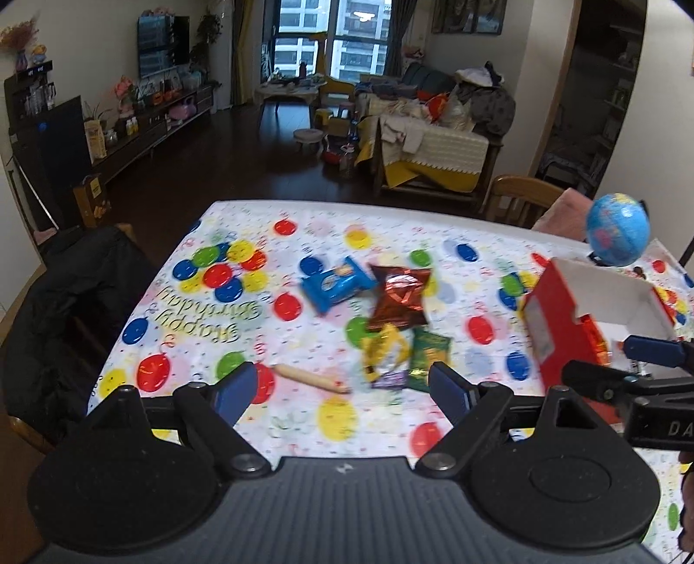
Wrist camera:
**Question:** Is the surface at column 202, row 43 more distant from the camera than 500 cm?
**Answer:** Nope.

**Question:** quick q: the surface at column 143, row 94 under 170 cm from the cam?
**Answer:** Nope.

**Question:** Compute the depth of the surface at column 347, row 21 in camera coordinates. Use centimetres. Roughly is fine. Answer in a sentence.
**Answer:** The depth of the surface at column 347, row 21 is 344 cm.

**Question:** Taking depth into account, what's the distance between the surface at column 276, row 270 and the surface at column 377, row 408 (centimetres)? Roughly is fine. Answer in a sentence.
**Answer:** distance from the surface at column 276, row 270 to the surface at column 377, row 408 is roughly 25 cm

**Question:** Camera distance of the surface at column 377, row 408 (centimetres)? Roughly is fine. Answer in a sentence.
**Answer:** From where the picture was taken, the surface at column 377, row 408 is about 33 cm away.

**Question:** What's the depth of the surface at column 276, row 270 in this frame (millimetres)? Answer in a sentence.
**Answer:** From the lens, the surface at column 276, row 270 is about 466 mm away.

